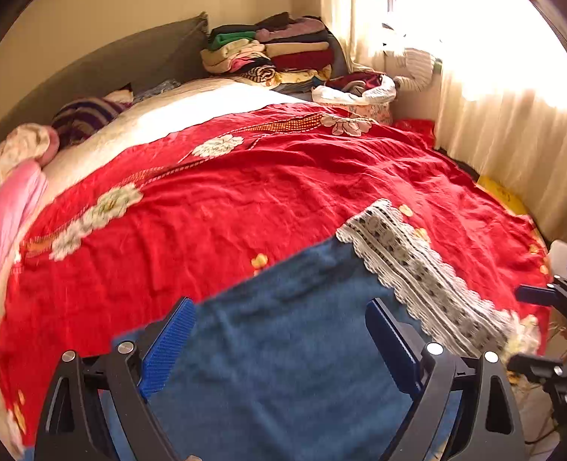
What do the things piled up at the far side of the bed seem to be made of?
Fabric
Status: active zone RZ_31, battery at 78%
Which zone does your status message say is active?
RZ_31
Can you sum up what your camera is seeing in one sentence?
Black gripper arms reach over a bed with a red floral cover and a dark blue cloth with lacy trim spread on it, with a pile of folded clothes in the background.
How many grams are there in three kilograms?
3000 grams
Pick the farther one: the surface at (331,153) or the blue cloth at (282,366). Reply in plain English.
the surface at (331,153)
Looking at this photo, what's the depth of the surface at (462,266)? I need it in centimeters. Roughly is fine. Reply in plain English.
The surface at (462,266) sits about 20 cm away.
